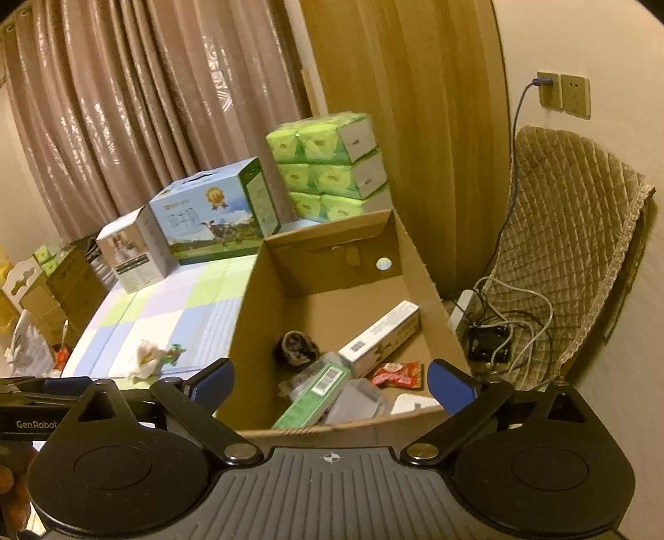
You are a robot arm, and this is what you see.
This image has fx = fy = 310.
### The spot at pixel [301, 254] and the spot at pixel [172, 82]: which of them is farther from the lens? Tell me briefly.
the spot at pixel [172, 82]

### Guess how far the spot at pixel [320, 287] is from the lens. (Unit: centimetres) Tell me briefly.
It's 55.0 centimetres away.

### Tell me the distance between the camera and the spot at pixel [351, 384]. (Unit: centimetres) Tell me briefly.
I'd estimate 33.7 centimetres.

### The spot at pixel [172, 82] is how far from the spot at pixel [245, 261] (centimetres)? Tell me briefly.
It comes to 123.6 centimetres.

